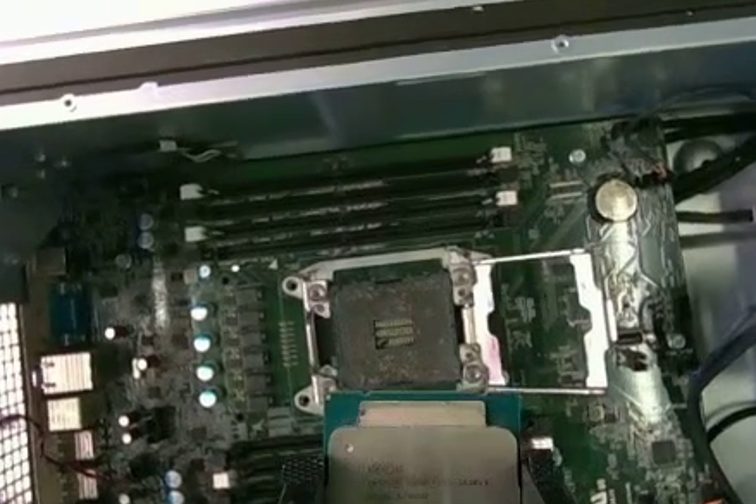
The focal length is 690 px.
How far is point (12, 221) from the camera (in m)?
0.261
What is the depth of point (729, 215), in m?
0.346
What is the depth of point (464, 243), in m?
0.332
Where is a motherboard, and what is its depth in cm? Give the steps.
Position in the image: (216, 288)
Edge pixels: (34, 363), (687, 338)
Span in the image = √((687 - 34)² + (363 - 338)²) = 653 px
Physical span ≈ 30.2 cm
Depth = focal length × physical span / span in the image = 690 × 30.2 / 653 = 31.9 cm
